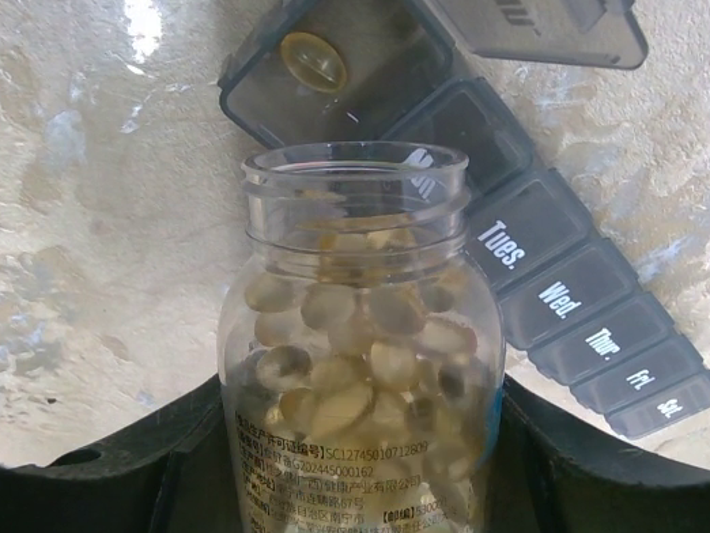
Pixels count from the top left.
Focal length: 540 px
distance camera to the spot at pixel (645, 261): 16.8 cm.
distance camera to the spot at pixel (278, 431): 7.7 cm.
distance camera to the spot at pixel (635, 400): 18.2 cm.
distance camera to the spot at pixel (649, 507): 4.7 cm.
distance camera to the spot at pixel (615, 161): 14.1 cm.
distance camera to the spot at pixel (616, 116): 13.1 cm.
